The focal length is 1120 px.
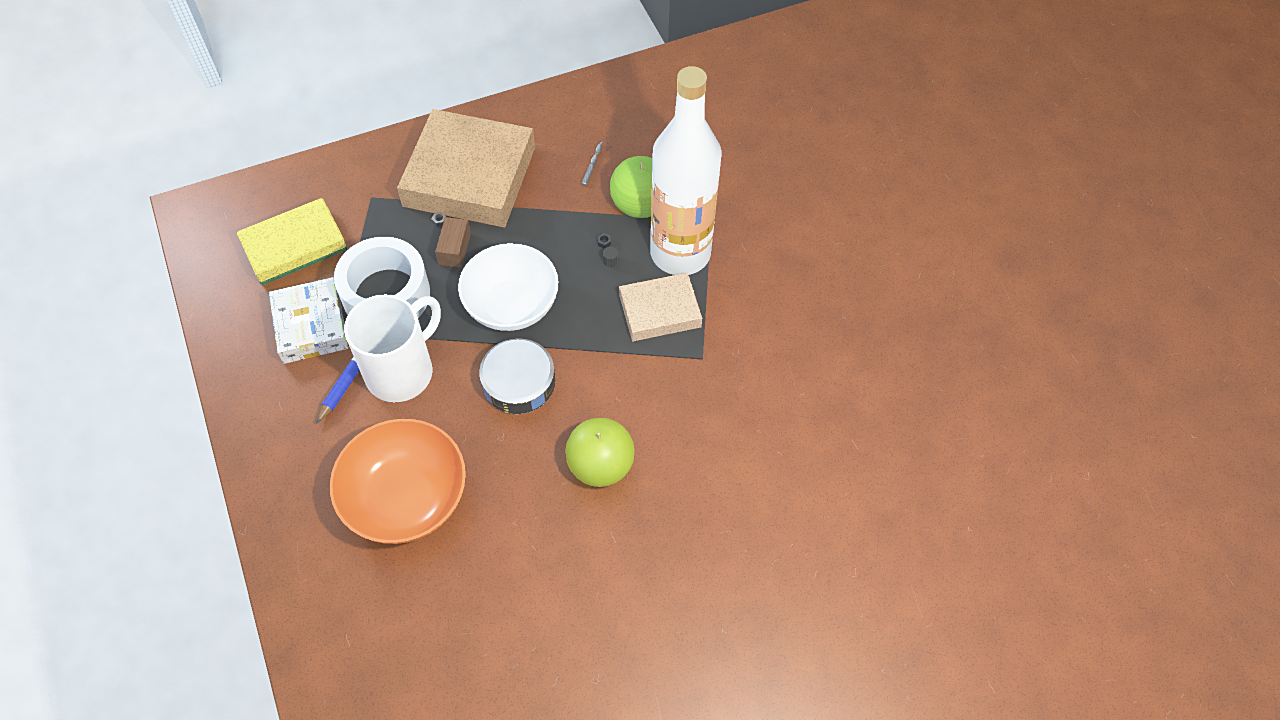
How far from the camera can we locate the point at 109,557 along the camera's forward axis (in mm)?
2010

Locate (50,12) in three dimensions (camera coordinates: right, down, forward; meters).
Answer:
(-1.414, -0.833, 2.690)

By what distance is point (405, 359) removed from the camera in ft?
4.03

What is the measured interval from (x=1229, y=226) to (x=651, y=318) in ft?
2.47

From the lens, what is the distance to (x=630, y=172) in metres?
1.37

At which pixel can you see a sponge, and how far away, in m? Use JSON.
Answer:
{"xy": [292, 241], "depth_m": 1.374}

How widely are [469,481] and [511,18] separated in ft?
5.70

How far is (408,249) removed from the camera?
52.70 inches

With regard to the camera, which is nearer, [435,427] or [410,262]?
[435,427]

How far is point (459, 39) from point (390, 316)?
5.111 feet

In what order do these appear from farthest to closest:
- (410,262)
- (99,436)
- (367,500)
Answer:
(99,436) > (410,262) > (367,500)

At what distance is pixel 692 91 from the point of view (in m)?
1.14

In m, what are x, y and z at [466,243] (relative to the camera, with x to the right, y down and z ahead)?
(-0.215, -0.145, 1.392)

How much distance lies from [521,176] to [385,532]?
49.9 cm

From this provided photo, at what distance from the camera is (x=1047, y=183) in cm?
146.0

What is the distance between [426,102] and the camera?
255.5 centimetres

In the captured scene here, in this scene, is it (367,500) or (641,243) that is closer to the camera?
(367,500)

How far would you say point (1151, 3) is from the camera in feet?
5.34
